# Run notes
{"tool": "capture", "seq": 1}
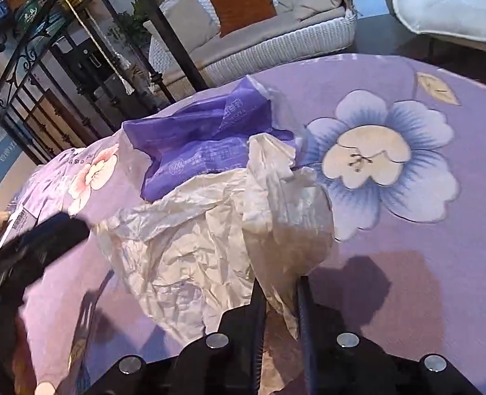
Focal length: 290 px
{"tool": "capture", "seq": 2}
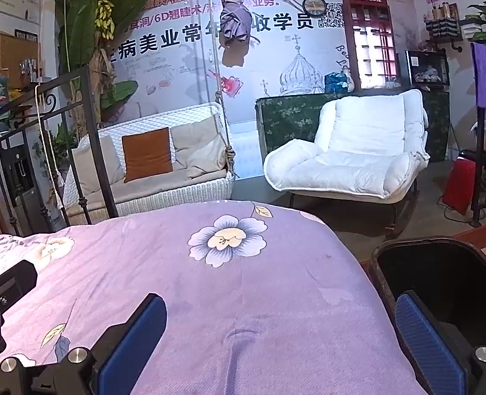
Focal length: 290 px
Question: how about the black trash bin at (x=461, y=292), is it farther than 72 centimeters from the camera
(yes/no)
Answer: no

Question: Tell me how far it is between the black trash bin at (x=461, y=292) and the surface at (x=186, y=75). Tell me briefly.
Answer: 271.2 centimeters

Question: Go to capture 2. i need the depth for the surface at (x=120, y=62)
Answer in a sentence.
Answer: It's 244.5 centimeters away.

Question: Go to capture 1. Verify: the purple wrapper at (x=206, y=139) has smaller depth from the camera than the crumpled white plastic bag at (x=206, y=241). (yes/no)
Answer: no

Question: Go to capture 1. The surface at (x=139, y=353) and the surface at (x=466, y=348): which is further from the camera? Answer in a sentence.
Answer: The surface at (x=139, y=353) is further away.

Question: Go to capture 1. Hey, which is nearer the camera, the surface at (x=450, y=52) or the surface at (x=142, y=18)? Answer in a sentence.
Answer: The surface at (x=450, y=52) is closer to the camera.

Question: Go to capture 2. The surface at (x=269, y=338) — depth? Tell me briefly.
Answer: Somewhere near 25.1 centimeters.

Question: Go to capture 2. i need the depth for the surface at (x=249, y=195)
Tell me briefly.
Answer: 227.4 centimeters from the camera.

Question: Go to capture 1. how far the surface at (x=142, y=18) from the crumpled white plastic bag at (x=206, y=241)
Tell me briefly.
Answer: About 256.5 centimeters.

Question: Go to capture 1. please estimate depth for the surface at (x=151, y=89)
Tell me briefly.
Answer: Depth: 146.0 centimeters.

